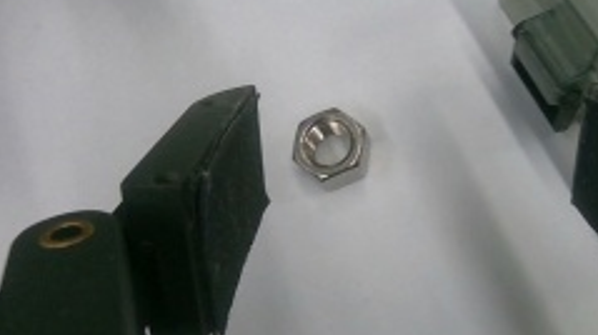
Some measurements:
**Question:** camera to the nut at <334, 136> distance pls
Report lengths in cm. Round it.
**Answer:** about 17 cm

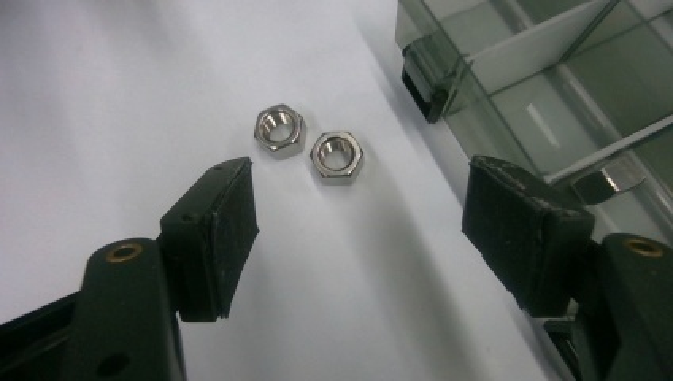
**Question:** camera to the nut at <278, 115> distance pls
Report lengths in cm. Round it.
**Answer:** about 16 cm

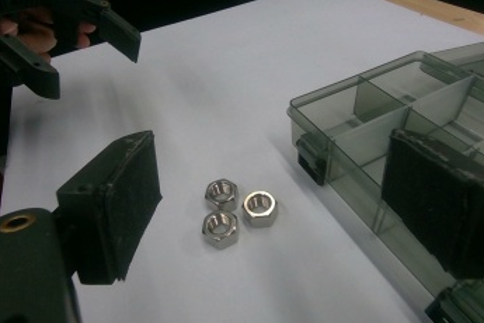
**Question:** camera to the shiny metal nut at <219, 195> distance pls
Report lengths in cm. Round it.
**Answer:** about 21 cm

